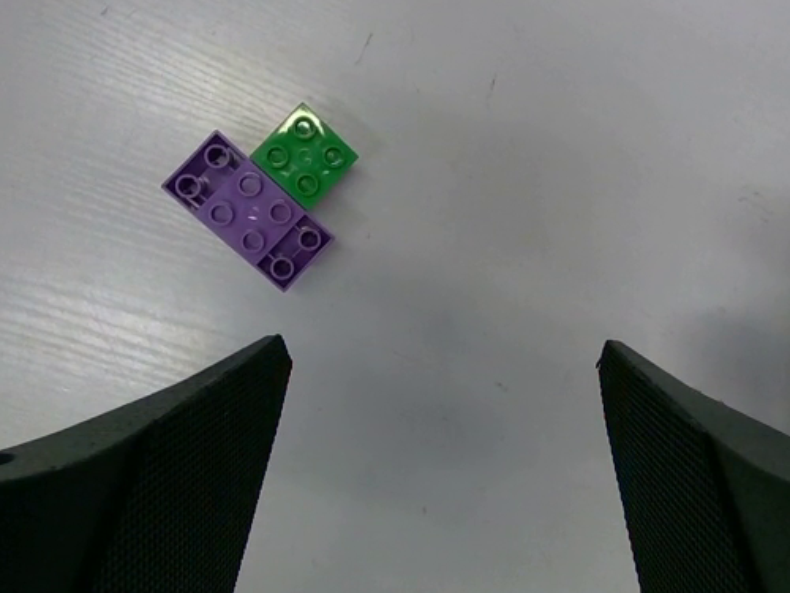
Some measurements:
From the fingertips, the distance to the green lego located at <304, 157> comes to 5in.
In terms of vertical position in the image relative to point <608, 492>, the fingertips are further up.
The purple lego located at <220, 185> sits 10in from the camera.
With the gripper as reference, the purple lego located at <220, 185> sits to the left.
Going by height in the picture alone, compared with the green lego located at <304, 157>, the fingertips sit lower.
